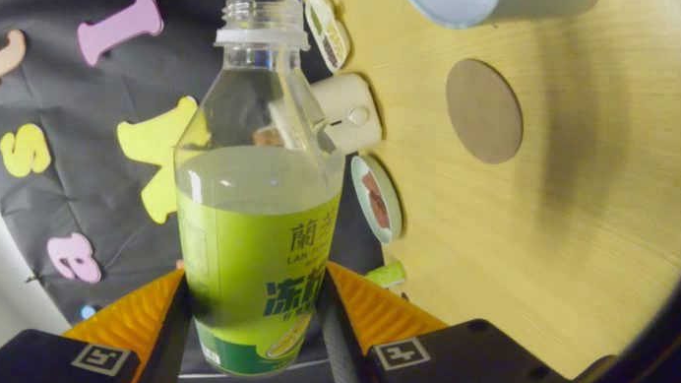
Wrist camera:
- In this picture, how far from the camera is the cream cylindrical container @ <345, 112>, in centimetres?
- 45.8 centimetres
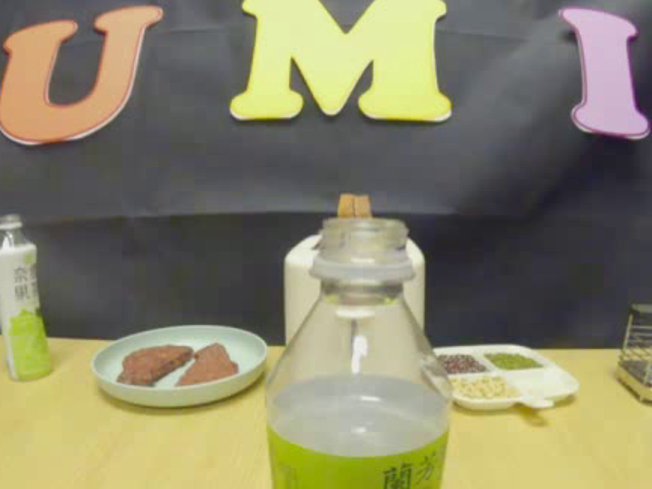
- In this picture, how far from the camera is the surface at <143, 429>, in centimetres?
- 35.9 centimetres
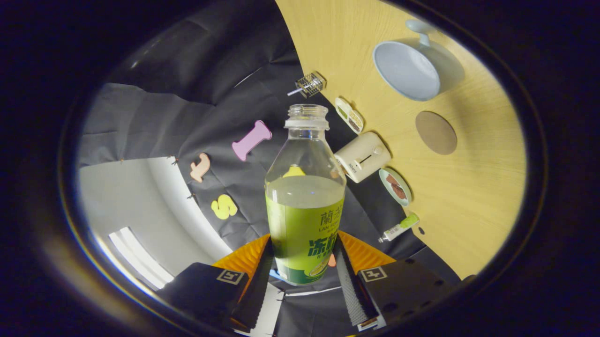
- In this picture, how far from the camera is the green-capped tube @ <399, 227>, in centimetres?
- 51.3 centimetres
